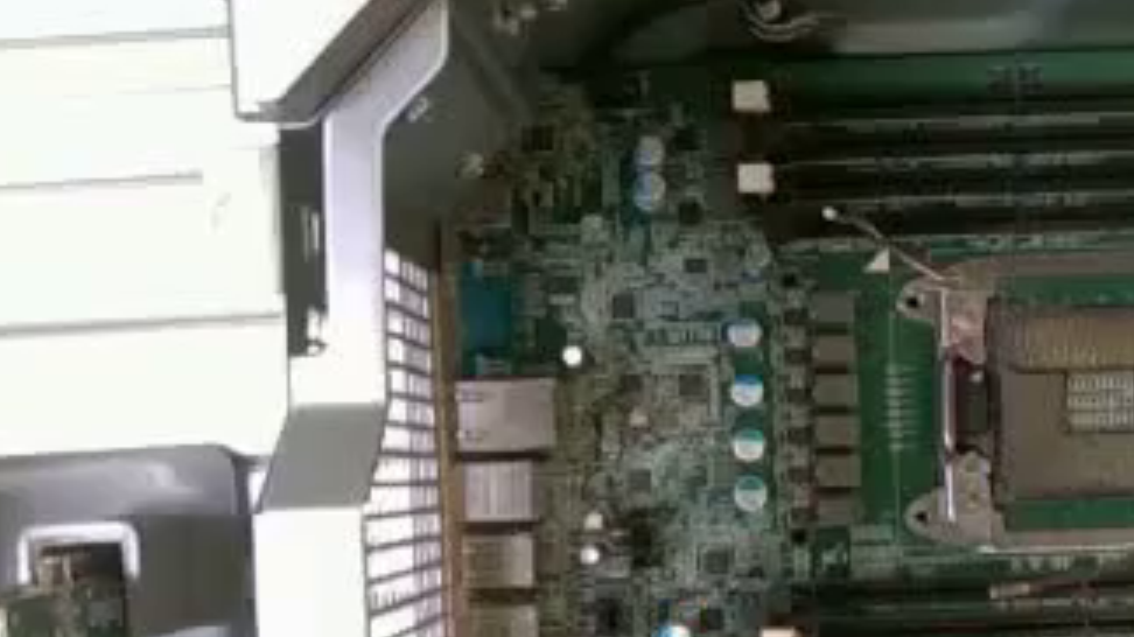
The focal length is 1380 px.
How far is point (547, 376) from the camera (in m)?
0.35
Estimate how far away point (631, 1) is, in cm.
30.9
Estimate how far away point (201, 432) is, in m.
0.38
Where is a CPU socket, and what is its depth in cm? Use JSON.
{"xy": [1118, 418], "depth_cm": 35.6}
